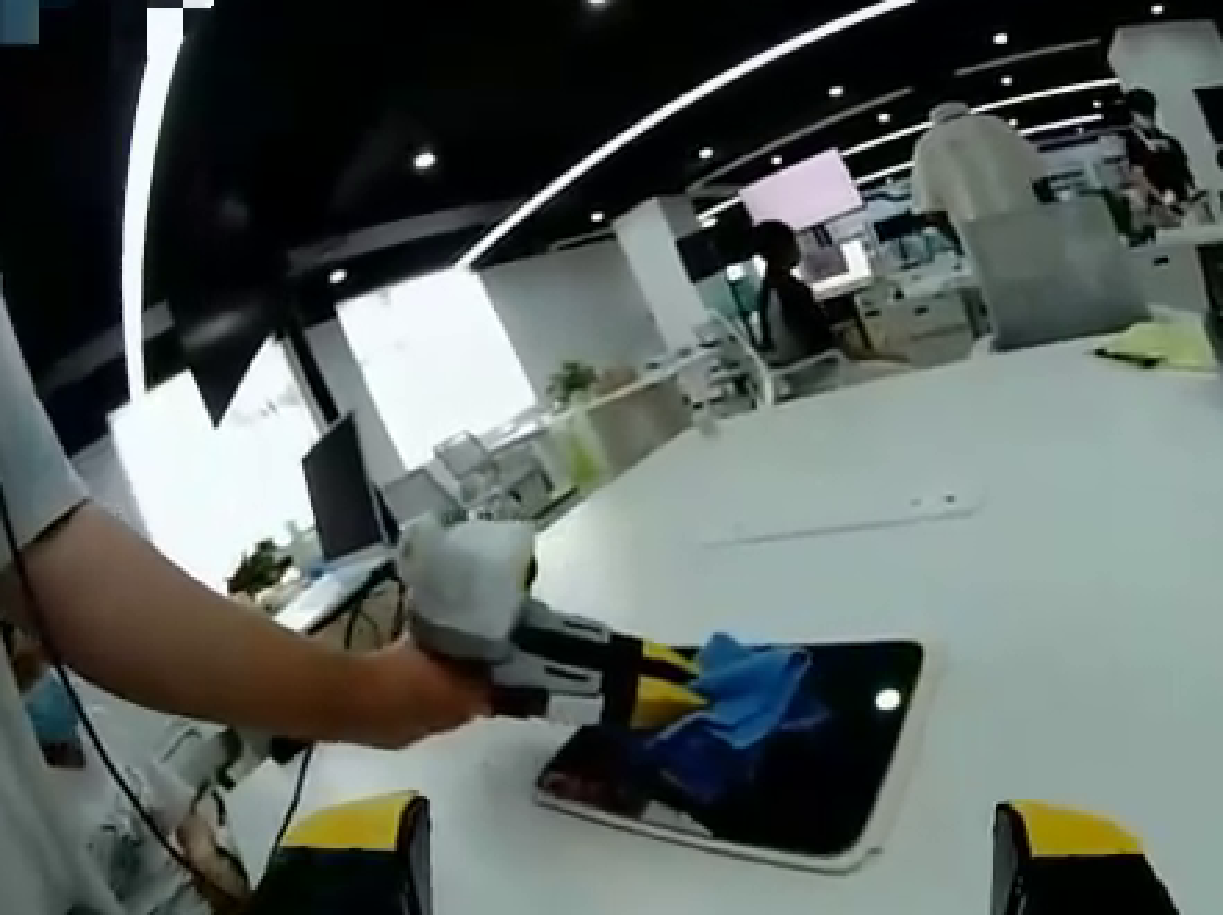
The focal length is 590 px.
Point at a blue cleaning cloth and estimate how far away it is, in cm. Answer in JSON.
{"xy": [708, 752], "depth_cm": 31.0}
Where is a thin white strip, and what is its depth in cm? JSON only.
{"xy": [669, 109], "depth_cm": 336.9}
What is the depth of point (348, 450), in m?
0.88
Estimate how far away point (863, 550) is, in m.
0.47
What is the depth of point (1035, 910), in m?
0.07
